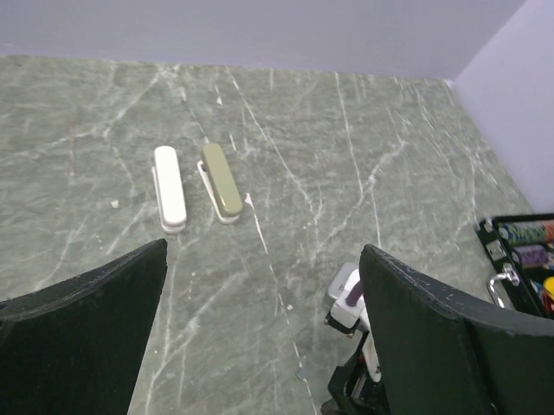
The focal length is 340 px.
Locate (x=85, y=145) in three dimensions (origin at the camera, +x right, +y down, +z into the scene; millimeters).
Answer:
(-259, -87, 457)

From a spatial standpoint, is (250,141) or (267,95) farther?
(267,95)

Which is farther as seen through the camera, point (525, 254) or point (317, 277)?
point (525, 254)

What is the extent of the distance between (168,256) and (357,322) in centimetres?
26.1

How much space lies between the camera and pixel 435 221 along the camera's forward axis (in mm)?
589

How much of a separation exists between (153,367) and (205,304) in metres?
0.085

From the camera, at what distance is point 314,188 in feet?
1.780

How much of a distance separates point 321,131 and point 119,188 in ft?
1.162

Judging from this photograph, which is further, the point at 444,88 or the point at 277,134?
the point at 444,88

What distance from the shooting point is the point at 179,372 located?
0.358 m

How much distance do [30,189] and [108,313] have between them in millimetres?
399

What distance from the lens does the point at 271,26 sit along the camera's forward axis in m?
0.584

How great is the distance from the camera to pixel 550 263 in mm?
574

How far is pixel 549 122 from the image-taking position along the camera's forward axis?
0.686m

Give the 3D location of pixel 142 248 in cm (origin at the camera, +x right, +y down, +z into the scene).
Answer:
(-5.2, 1.5, 13.1)

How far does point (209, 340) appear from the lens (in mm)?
383

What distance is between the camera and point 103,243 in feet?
1.315

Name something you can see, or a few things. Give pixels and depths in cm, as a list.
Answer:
- white stapler [170,188]: 41.4 cm
- open black case [520,246]: 56.4 cm
- olive-green stapler [222,179]: 44.4 cm
